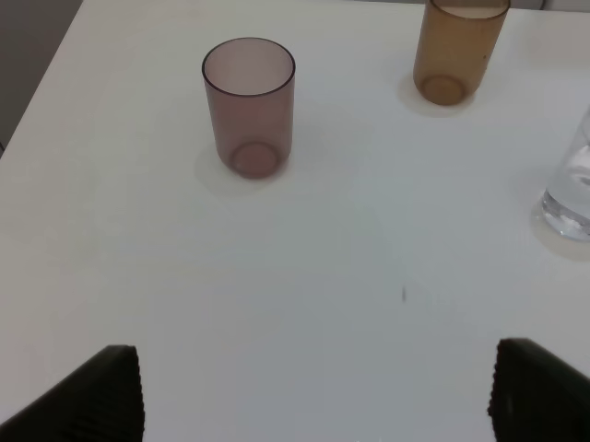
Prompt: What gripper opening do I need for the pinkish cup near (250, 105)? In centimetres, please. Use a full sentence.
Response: A gripper closing on the pinkish cup near (250, 105) needs an opening of about 6.0 cm.

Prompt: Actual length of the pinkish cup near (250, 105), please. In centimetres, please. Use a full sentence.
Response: The span of the pinkish cup near (250, 105) along its longest direction is 10.4 cm.

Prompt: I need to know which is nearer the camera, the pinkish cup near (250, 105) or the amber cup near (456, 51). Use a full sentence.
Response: Out of the pinkish cup near (250, 105) and the amber cup near (456, 51), closest to the camera is the pinkish cup.

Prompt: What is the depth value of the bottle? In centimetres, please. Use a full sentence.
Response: From the lens, the bottle is about 39.8 cm away.

